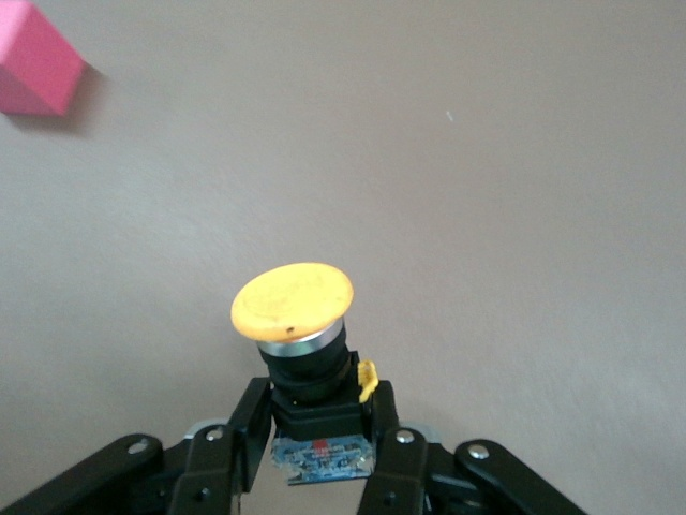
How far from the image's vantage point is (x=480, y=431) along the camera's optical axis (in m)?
0.24

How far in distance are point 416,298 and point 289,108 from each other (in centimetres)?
17.9

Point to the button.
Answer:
[292, 302]

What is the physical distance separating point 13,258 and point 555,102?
41.9cm

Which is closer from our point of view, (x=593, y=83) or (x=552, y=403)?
(x=552, y=403)

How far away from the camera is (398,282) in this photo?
0.27m

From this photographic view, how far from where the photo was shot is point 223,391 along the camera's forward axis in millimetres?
262

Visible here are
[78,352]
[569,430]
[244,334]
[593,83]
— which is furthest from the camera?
[593,83]

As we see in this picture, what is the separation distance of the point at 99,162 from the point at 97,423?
0.20 meters

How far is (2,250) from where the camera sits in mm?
311

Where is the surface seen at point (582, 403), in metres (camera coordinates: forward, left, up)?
(0.239, -0.137, -0.082)

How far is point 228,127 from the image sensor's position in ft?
1.07

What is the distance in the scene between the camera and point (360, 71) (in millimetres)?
329

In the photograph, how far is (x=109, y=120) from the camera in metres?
0.34

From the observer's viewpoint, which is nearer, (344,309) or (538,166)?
(344,309)

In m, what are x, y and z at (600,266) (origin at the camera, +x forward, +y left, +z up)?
(0.263, -0.162, -0.003)

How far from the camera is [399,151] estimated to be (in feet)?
0.99

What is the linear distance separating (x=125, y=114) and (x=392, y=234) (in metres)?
0.24
